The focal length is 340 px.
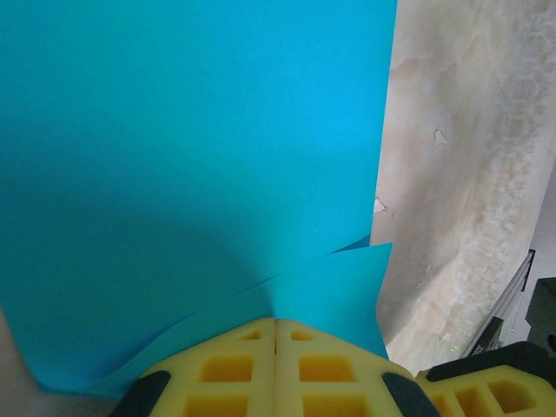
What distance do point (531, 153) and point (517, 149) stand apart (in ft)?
0.208

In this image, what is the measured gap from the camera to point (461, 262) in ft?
0.756

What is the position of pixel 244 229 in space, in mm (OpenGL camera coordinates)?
(-6, -4, -77)

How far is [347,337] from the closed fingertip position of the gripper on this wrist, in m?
0.044

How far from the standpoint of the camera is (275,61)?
2.79 inches

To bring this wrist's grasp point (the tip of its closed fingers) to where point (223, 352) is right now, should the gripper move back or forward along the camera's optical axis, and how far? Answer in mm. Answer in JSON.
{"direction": "back", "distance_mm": 22}

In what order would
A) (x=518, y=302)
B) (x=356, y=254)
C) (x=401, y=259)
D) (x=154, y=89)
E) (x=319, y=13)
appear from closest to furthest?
1. (x=154, y=89)
2. (x=319, y=13)
3. (x=356, y=254)
4. (x=401, y=259)
5. (x=518, y=302)

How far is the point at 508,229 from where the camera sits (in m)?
0.332

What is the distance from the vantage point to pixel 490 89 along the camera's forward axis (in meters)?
0.182

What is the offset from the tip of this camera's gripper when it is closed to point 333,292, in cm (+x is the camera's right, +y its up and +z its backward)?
(1.9, 0.8, -1.7)

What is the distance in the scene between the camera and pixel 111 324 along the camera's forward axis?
0.060 meters

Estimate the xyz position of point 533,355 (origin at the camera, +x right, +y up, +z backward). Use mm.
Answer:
(88, -49, -114)

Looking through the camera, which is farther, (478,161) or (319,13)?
(478,161)

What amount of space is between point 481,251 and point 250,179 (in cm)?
26.0

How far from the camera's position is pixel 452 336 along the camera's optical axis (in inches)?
10.59

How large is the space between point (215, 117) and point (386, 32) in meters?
0.064

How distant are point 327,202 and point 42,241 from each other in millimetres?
70

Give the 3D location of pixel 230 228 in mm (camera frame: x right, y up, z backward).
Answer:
(-9, -4, -74)

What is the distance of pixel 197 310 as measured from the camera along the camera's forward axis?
0.074 m

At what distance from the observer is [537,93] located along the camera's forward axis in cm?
26.8

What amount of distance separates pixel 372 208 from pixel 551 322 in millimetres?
85

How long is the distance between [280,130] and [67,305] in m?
0.053

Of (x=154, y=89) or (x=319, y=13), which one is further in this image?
(x=319, y=13)

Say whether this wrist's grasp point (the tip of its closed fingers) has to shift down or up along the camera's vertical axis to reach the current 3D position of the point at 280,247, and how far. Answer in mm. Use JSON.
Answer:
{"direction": "up", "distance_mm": 25}

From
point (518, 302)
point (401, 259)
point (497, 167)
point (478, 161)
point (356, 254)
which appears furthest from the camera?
point (518, 302)

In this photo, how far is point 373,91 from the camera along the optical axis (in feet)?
0.328

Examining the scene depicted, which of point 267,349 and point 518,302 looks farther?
point 518,302
